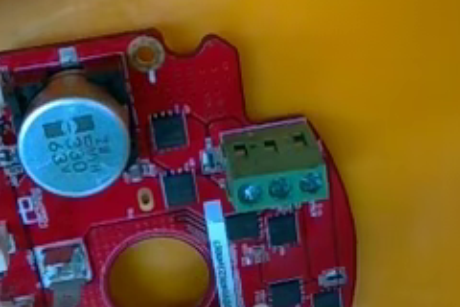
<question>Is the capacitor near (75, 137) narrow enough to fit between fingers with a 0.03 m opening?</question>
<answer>yes</answer>
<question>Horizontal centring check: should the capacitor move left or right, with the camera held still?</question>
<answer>right</answer>
